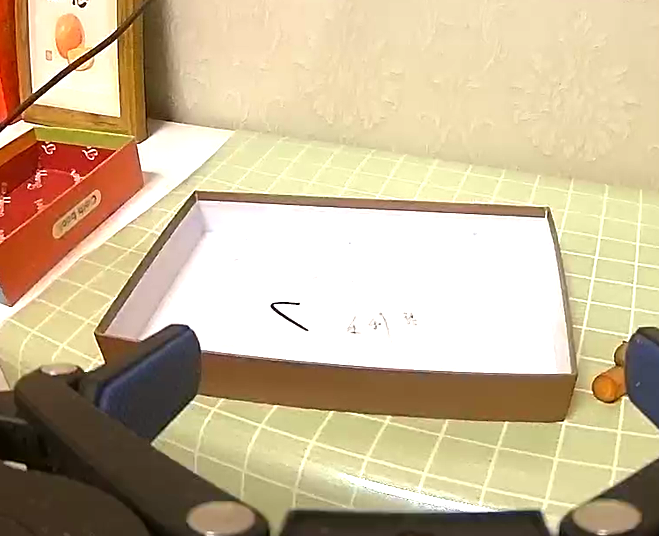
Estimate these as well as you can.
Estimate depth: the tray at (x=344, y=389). 0.425m
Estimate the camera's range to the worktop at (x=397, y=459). 0.402m
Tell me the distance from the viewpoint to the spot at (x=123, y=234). 0.642m
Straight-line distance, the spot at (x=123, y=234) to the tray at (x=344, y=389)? 0.327m
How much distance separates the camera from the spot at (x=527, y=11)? 0.618m
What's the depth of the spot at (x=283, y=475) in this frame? 0.414m
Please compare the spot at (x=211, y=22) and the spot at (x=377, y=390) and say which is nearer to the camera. the spot at (x=377, y=390)
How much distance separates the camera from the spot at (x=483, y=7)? 0.635m
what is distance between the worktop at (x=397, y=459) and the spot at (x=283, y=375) 0.091m
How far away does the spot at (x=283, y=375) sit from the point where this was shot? 0.429m
